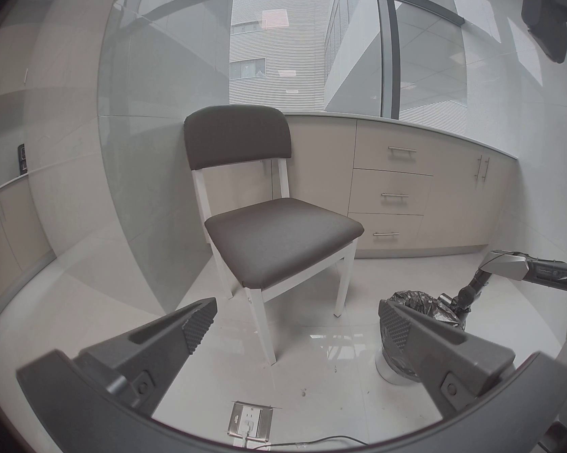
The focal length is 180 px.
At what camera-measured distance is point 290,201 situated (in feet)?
2.192

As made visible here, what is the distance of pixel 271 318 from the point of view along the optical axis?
696 mm

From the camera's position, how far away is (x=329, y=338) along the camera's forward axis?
1.955ft

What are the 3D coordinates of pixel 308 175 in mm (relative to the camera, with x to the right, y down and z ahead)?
(116, -233, 774)

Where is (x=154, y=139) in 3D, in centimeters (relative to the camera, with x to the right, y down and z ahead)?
(-49.3, -32.1, 53.0)

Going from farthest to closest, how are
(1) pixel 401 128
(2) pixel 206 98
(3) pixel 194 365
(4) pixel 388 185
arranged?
(2) pixel 206 98
(4) pixel 388 185
(1) pixel 401 128
(3) pixel 194 365

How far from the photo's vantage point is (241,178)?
0.814m

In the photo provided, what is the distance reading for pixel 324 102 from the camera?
110.5 centimetres

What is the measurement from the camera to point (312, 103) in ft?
3.698

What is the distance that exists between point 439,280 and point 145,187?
149.7 cm

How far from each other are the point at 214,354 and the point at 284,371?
0.860 feet

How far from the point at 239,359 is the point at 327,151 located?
0.896 meters

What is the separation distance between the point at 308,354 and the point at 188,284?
660mm

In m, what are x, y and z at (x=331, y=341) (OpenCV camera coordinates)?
(0.175, 0.443, 0.583)

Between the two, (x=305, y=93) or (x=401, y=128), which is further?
(x=305, y=93)

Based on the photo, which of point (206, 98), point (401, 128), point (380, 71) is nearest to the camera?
point (401, 128)

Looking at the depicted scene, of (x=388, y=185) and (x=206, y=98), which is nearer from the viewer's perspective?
(x=388, y=185)

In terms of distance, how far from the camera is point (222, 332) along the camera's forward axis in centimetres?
62.7

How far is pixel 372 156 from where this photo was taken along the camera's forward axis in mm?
691

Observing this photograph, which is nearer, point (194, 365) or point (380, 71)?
point (194, 365)

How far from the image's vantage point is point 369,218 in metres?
0.839

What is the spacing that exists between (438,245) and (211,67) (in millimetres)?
1785

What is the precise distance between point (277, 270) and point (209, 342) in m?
0.527
